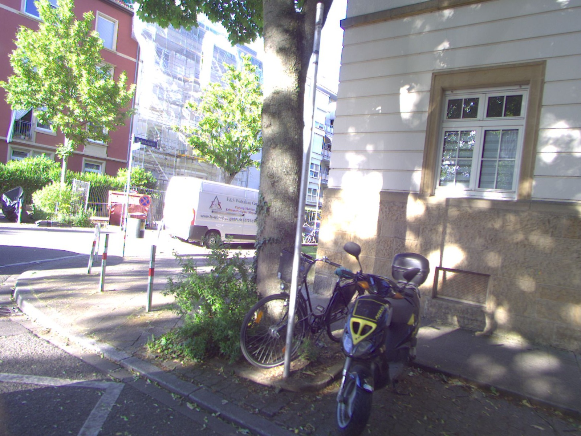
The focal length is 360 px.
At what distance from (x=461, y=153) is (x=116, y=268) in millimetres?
7123

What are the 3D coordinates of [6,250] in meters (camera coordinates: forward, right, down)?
(8.84, -6.81, 0.75)

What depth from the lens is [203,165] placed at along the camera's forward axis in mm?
31908

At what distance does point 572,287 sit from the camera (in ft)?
15.6

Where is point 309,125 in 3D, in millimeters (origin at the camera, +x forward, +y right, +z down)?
(3264, 170, -804)

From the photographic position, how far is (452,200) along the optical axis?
563cm

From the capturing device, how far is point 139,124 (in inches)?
1112

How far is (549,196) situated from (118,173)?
79.9ft

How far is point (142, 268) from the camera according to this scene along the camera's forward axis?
320 inches

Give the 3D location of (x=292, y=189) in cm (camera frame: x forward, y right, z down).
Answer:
(403, 3, -30)

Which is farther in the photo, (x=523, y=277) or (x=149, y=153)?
(x=149, y=153)

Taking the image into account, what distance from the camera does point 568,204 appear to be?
4847 millimetres

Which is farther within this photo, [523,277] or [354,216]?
[354,216]

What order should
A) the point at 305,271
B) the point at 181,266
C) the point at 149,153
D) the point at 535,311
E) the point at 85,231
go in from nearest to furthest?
the point at 305,271, the point at 535,311, the point at 181,266, the point at 85,231, the point at 149,153

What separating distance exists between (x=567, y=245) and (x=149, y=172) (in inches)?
1143

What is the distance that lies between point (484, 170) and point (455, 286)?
6.15ft

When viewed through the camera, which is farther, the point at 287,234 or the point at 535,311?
the point at 535,311

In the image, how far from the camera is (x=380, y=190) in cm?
639

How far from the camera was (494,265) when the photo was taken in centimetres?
528

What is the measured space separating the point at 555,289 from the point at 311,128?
4234 millimetres

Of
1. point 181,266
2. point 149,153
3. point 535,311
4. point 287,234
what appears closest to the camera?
point 287,234

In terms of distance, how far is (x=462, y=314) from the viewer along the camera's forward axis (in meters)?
5.45

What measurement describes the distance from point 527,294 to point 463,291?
2.98 ft
